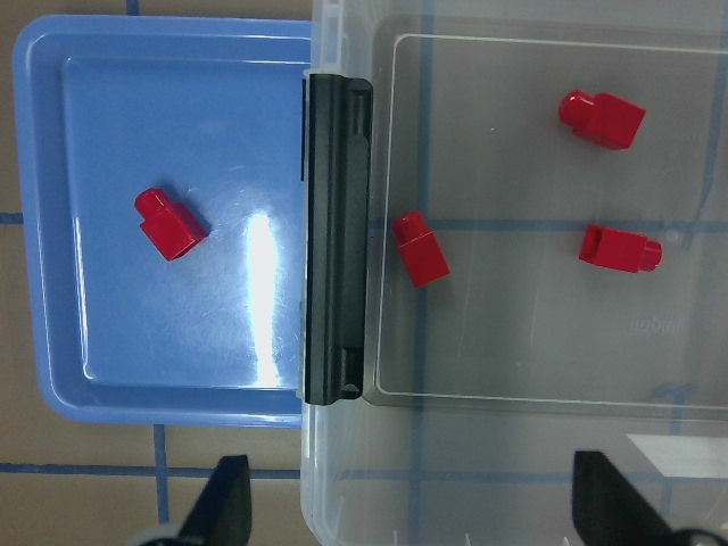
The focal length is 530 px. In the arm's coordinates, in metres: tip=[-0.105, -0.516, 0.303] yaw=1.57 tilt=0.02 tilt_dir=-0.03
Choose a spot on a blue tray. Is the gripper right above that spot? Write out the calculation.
Blue tray: pixel (132, 105)
Going straight down, the gripper lands at: (384, 294)
Gap right in the picture: about -0.206 m
Gap up in the picture: about 0.163 m
Picture right, in the arm's axes = (cos(yaw), sin(yaw)) = (cos(1.57), sin(1.57)) = (0.001, 1.000)
Picture up, in the arm's axes = (-sin(yaw), cos(yaw)) = (-1.000, 0.001)
Move = gap right * picture right + gap up * picture up = -0.206 * (0.001, 1.000) + 0.163 * (-1.000, 0.001) = (-0.163, -0.206) m
Goal = tip + move = (-0.105, -0.516) + (-0.163, -0.206) = (-0.268, -0.722) m
Length of the move = sqrt((-0.163)^2 + (-0.206)^2) = 0.263 m
Lined up (within 0.02 m)? 0.263 >= 0.02, so no
